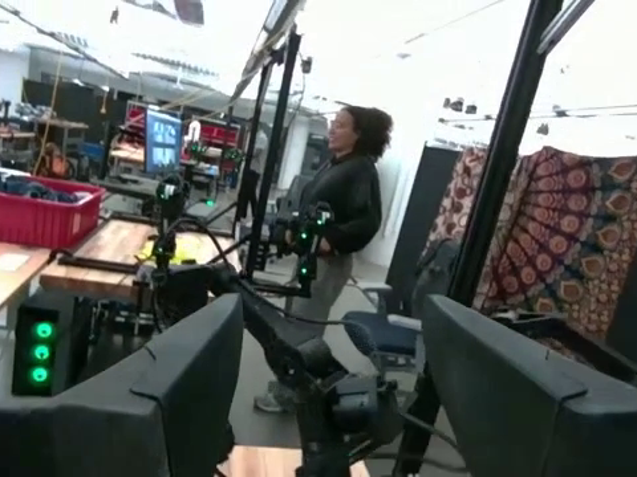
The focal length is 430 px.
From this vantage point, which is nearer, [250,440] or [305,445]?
[305,445]

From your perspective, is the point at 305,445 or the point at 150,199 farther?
the point at 150,199

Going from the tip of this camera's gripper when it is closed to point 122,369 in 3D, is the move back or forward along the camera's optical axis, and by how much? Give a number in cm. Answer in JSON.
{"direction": "back", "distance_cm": 4.5}

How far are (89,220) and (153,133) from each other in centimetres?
118.8

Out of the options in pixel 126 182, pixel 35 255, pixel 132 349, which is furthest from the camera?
pixel 126 182

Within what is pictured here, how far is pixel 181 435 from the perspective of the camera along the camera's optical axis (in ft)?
0.209

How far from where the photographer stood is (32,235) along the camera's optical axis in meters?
1.721

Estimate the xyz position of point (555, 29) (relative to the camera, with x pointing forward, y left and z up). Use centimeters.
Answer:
(59.6, -32.1, 28.4)

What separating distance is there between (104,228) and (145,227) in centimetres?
26.0

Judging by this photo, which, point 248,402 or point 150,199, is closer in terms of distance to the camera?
point 248,402

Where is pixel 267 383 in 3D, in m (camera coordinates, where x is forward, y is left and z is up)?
(2.574, 0.312, -0.878)

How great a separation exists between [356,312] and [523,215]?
54.45 inches

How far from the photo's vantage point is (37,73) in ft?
14.804

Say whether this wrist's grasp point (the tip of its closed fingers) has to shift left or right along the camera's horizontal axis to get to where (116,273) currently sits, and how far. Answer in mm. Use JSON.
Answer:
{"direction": "left", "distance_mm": 807}

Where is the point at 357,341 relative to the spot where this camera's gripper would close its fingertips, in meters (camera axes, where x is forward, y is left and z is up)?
(2.140, -0.195, -0.516)

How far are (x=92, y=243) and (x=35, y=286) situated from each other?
504mm

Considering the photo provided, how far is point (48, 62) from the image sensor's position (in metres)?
4.508

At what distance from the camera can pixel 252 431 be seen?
2.100 metres

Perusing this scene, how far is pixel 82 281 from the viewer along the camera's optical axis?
1526 millimetres

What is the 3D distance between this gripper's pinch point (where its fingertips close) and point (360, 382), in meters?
0.454

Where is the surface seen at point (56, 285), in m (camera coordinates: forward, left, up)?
(1.503, 0.951, -0.171)

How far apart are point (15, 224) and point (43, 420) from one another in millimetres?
2071

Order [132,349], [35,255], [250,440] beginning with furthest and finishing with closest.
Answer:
[132,349], [250,440], [35,255]

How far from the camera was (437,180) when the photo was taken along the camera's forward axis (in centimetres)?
364.2

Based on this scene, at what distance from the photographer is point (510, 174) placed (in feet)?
2.243

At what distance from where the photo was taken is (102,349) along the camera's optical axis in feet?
7.869

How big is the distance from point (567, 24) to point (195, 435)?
27.63 inches
